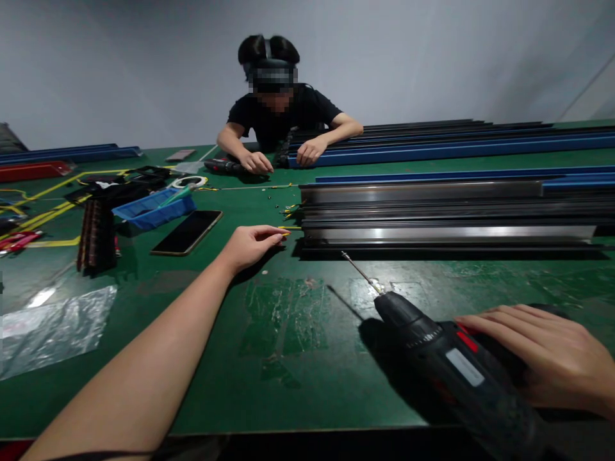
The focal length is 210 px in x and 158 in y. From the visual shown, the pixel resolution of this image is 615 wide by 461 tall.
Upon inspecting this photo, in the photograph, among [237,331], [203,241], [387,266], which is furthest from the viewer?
[203,241]

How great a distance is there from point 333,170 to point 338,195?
0.894 feet

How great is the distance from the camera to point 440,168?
2.115 ft

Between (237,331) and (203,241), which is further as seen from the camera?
(203,241)

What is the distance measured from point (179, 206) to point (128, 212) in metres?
0.12

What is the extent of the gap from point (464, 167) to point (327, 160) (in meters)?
0.44

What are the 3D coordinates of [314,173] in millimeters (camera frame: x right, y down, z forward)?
(25, -250, 667)

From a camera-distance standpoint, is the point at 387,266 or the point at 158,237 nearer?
the point at 387,266

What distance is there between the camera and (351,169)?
668mm

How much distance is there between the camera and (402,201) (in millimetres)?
441

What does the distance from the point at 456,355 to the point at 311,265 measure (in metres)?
0.23

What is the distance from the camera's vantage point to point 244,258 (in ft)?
1.03

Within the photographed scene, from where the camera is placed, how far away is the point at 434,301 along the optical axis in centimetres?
28.7

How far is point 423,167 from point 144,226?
2.634 ft

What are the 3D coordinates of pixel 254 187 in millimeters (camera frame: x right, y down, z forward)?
(-158, -169, 616)

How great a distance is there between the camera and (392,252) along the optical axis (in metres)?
0.38

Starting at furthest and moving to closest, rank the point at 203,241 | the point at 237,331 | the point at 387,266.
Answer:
the point at 203,241
the point at 387,266
the point at 237,331

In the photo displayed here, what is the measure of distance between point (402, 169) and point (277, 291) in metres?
0.62

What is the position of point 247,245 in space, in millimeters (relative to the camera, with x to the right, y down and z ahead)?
(-92, 31, 323)

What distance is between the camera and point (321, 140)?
677mm

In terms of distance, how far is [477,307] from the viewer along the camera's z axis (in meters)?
0.28

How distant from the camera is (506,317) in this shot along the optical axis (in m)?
0.21
